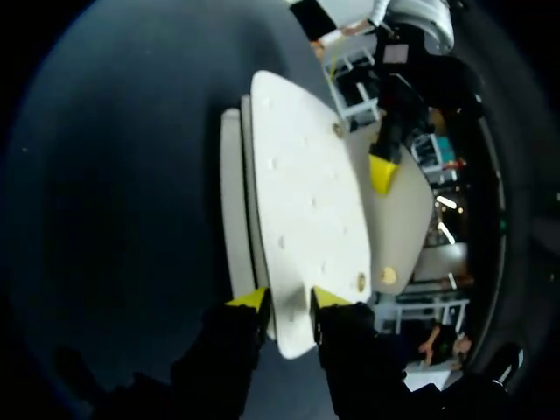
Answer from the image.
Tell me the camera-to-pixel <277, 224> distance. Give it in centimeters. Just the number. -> 11.1
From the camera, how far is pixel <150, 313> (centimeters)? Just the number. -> 8.1
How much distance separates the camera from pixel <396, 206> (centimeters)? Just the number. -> 17.2
